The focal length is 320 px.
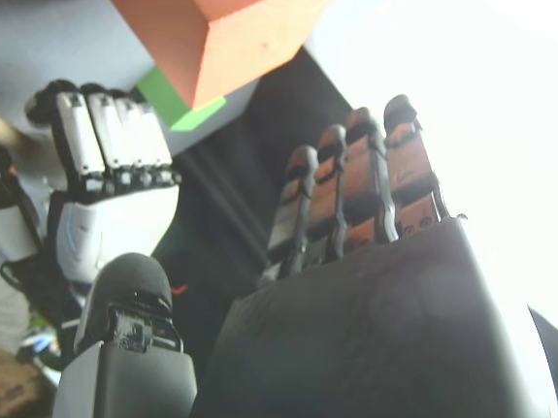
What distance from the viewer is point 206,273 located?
86.2 centimetres

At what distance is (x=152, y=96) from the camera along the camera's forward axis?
1.269 feet

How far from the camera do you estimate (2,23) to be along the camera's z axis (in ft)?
0.677

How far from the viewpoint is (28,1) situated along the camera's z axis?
20.4cm

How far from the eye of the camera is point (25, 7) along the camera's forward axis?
0.206m

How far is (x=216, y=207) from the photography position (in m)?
0.846

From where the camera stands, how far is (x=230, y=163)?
0.858 metres

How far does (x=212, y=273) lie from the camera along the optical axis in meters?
0.865
